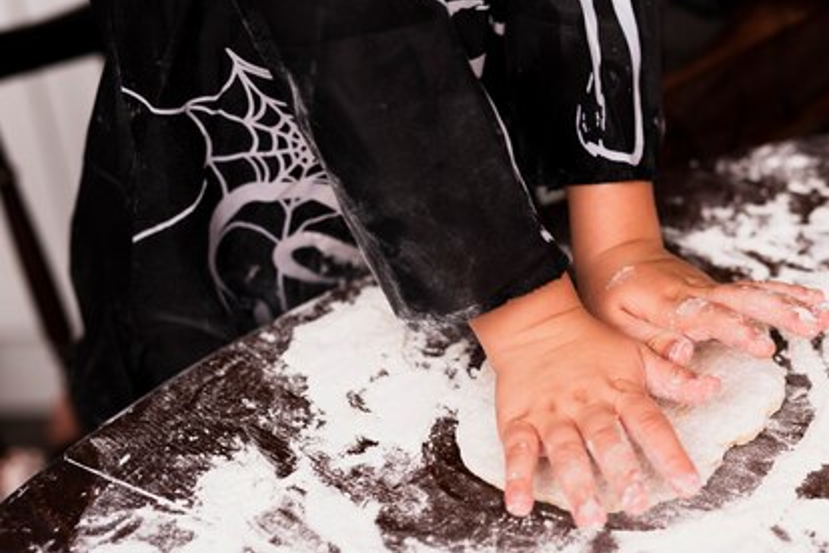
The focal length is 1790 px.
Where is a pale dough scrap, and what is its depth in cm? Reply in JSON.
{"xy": [689, 421], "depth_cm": 86.3}
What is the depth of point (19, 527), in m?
0.82
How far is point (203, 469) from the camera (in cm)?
85.6
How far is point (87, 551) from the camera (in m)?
0.81
